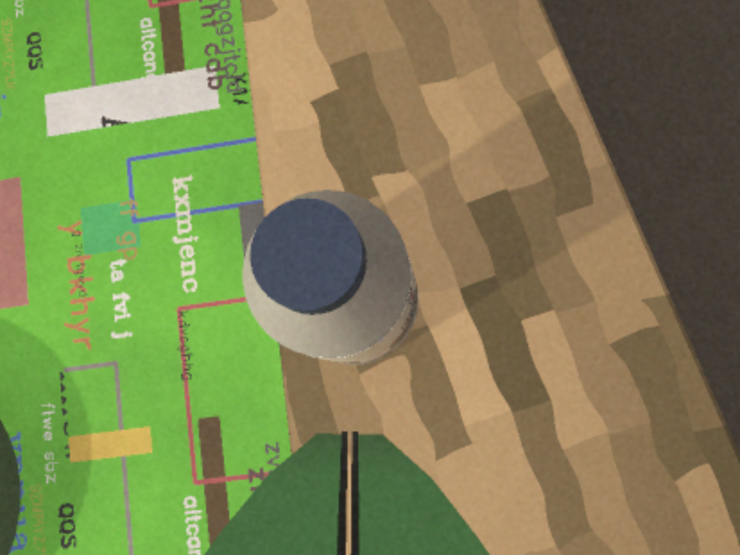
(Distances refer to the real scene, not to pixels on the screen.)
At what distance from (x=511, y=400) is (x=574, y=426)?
0.025 m

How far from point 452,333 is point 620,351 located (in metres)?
0.063

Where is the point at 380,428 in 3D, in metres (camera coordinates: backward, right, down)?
(-0.326, 0.004, 0.059)

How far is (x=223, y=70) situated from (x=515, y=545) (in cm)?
22.3

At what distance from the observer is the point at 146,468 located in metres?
0.332

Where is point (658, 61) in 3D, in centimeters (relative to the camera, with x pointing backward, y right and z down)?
(-75.9, 25.8, -19.4)

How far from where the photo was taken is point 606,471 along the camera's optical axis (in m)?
0.316

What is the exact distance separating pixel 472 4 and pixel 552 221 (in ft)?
0.315

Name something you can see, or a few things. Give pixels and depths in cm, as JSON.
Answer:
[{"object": "bottle", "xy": [332, 278], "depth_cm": 21.9}]

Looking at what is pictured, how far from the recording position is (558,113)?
0.336 m

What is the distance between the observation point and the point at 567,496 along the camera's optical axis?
1.038 feet

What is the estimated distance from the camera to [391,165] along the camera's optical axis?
1.114 ft

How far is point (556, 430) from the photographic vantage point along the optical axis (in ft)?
1.049

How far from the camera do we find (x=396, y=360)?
0.329 metres

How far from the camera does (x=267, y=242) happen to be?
22.2cm
